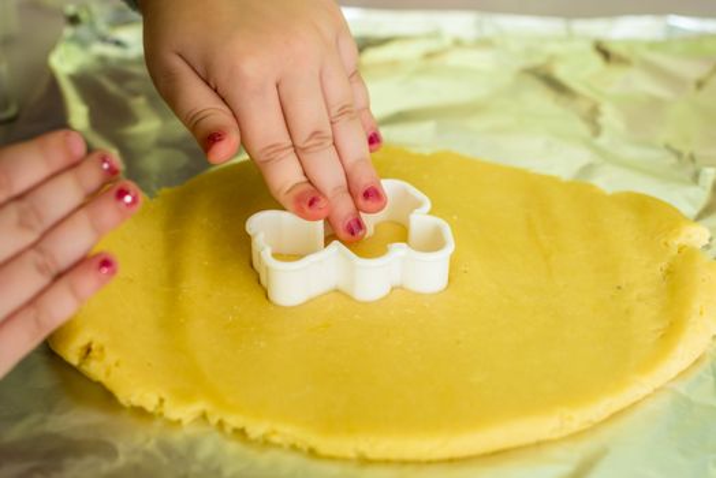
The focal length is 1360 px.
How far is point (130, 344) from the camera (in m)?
0.447
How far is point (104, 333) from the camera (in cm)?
44.9
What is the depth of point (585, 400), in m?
0.434
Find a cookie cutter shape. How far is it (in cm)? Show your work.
Pixel: (345, 264)
Edge pixels: (252, 261), (454, 245)
Span in pixels = sqrt((454 - 252)^2 + (261 - 245)^2) = 203 px
Real span ≈ 7.0 cm
Distance = focal length * real span / span in pixels = 1360 * 7.0 / 203 = 46.9 cm
